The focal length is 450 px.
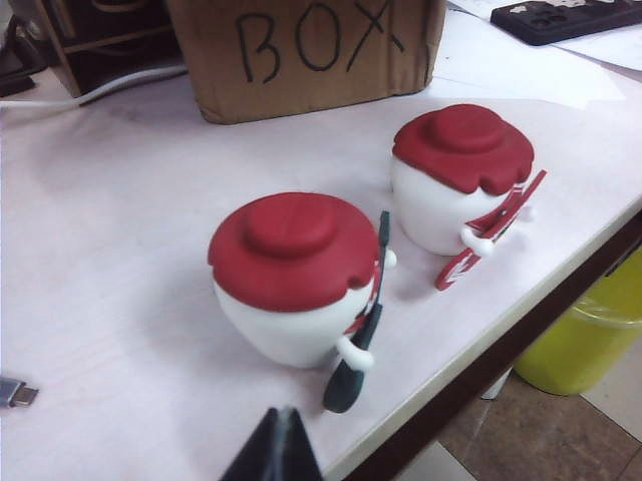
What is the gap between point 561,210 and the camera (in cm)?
27.7

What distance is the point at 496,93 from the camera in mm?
380

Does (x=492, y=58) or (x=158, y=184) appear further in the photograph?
(x=492, y=58)

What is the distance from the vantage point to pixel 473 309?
0.746 ft

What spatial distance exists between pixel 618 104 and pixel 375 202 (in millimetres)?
230

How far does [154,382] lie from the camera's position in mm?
204

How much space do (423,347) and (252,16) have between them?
0.243m

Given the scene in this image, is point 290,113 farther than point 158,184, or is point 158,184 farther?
point 290,113

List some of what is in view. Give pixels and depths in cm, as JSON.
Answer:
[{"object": "red-capped dolls", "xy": [302, 276], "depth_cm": 15.8}]

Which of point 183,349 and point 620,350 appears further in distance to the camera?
point 620,350

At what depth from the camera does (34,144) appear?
343 mm

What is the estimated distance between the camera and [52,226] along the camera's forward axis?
0.278 metres

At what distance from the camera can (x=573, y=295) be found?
0.268m

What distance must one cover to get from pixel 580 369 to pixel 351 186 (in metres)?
0.748

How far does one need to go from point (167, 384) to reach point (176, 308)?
4.2cm

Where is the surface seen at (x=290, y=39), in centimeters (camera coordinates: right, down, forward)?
(-2.8, -14.4, 32.5)

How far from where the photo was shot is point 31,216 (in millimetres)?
285

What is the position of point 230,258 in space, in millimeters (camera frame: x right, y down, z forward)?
(-36, 6, 167)
